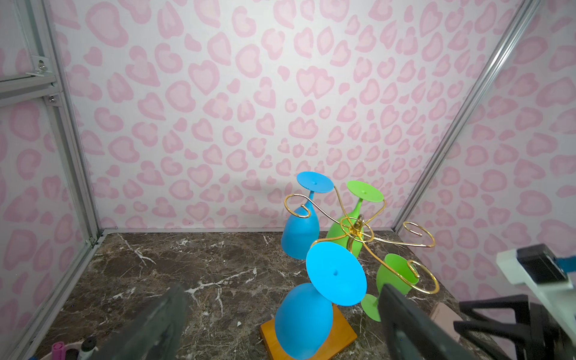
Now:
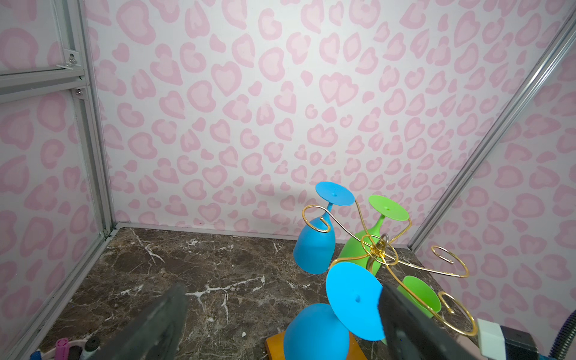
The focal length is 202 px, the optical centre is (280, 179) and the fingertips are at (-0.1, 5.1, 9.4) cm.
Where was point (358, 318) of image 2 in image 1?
[337, 289]
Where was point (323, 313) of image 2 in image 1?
[307, 292]
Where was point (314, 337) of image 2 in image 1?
[301, 314]
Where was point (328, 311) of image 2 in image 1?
[311, 289]
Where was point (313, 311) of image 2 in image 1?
[299, 291]
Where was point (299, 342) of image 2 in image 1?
[288, 321]
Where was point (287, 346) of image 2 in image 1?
[278, 327]
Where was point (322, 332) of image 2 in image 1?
[307, 309]
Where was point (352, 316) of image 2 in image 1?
[332, 288]
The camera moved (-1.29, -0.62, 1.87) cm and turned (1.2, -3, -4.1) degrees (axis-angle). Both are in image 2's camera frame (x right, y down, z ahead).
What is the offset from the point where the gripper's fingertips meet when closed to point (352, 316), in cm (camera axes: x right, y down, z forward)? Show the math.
In image 1: (332, 288)
Lens distortion: small
With the camera's turn undone = (332, 288) rotated by (-1.2, 3, 4.1) degrees = (336, 299)
Disparity in y = 299 - 316 = -17 px
Pixels from centre = 299 - 179 = 120 px
Depth = (focal length * move down - pixels from centre * move ahead) / disparity = (202 * (-0.62) - 120 * 1.87) / (-17) = (-125.24 - 224.4) / (-17) = -349.64 / (-17) = 20.6 cm
Right of the camera ≈ 7.4 cm
Down from the camera ≈ 13.1 cm
Offset = (right, down, depth) - fingertips = (7.4, 13.1, 20.6) - (-0.1, 5.1, 9.4) = (7.5, 8.0, 11.2) cm
Is that point where the fingertips would close? no
